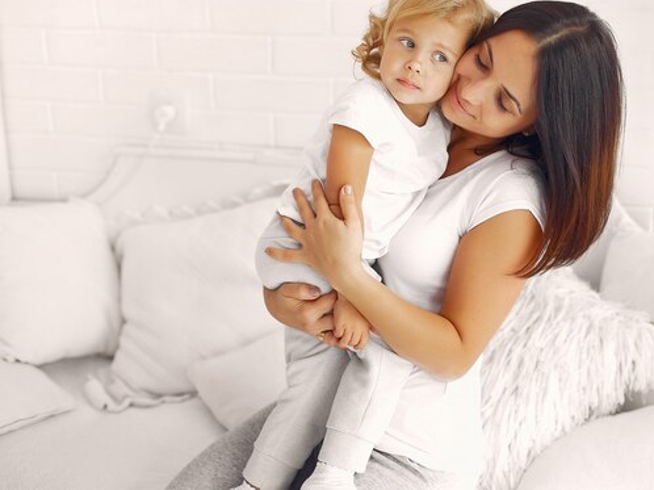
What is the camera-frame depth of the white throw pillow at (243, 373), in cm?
199.0
